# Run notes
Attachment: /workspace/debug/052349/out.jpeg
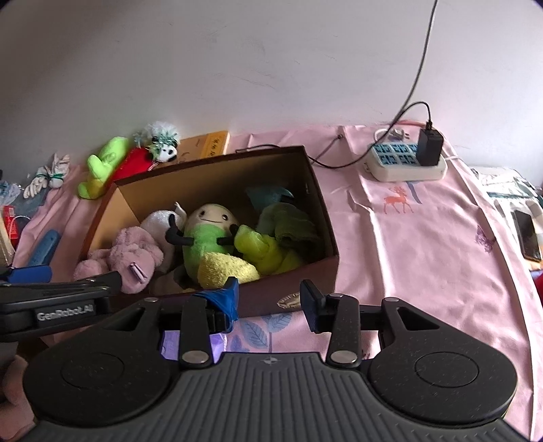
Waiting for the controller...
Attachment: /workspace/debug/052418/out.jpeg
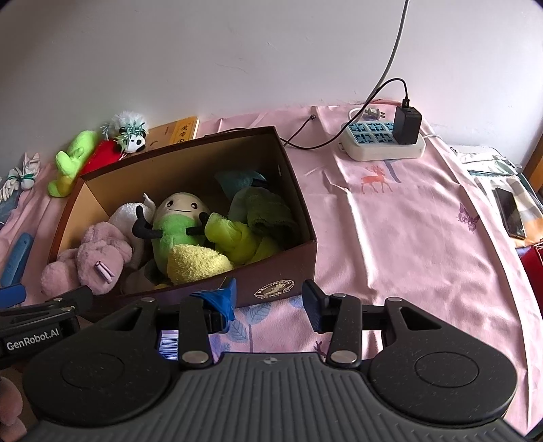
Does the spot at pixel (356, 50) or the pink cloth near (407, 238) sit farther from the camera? the spot at pixel (356, 50)
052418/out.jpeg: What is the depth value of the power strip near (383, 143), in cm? 41.7 centimeters
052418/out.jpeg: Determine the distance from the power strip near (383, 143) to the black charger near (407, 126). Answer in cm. 5.8 centimeters
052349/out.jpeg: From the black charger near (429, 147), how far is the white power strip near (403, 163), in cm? 6.2 centimeters
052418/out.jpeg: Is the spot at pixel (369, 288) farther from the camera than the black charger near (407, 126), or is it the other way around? the black charger near (407, 126)
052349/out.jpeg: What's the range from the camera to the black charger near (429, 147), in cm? 37.8 centimeters
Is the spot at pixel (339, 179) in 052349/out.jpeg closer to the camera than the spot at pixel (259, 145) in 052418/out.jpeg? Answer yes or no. no
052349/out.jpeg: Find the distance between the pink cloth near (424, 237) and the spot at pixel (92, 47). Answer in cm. 81.5 centimeters
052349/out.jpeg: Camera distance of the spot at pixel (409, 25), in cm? 38.3 centimeters
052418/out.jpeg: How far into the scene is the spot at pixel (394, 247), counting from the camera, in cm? 32.4 centimeters
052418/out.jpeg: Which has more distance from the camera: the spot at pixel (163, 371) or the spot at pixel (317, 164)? the spot at pixel (317, 164)
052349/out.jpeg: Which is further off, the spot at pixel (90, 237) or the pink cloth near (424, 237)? the pink cloth near (424, 237)
